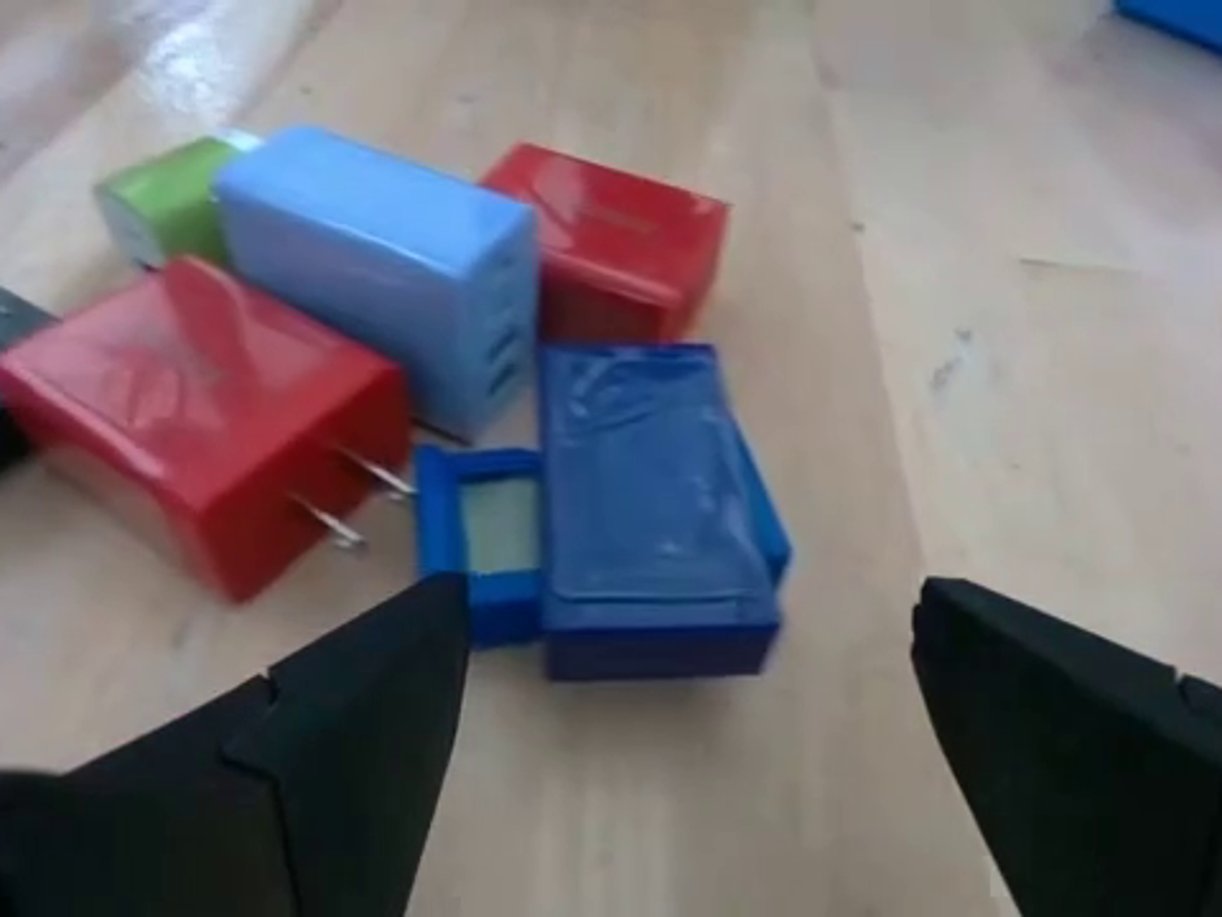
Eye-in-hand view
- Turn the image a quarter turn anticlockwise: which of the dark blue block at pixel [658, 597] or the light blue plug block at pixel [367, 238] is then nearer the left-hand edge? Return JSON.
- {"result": "the light blue plug block"}
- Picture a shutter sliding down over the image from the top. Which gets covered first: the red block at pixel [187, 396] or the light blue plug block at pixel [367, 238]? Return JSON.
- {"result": "the light blue plug block"}
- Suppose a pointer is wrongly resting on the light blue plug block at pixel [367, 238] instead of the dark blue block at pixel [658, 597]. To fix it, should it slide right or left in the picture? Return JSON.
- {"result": "right"}
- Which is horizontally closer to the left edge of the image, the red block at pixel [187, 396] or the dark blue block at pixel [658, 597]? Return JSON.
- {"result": "the red block"}
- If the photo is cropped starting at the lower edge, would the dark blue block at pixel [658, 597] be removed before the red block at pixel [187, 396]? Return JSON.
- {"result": "yes"}
